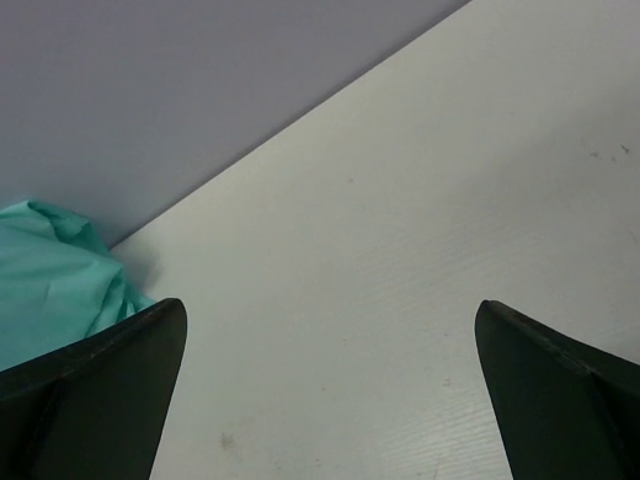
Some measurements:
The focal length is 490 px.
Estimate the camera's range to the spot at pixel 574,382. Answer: 8.5 centimeters
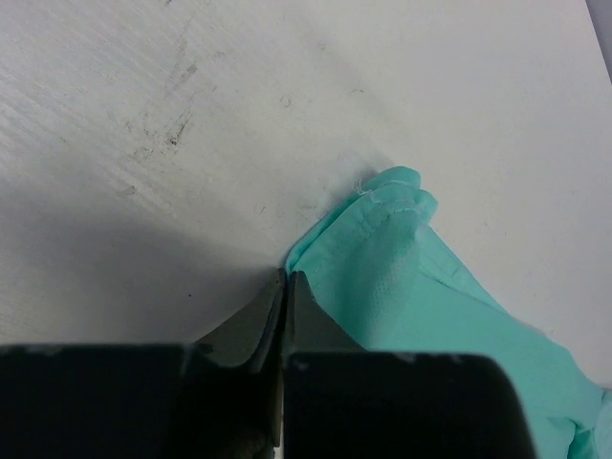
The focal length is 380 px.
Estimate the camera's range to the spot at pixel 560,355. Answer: 27.9 centimeters
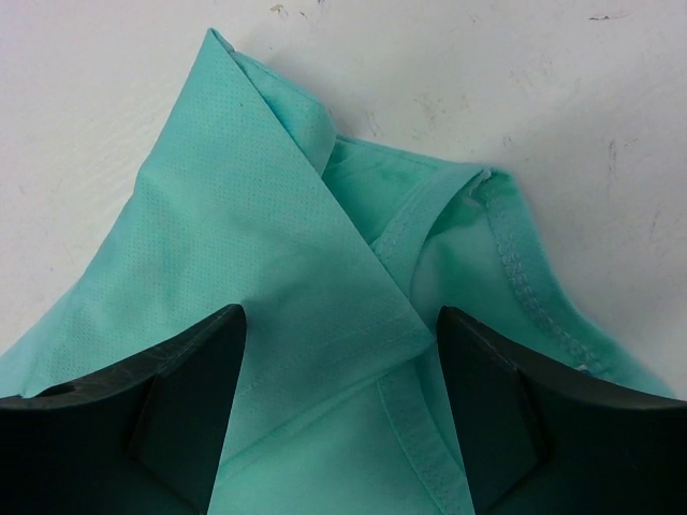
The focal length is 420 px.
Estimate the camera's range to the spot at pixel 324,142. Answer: 13.9 centimeters
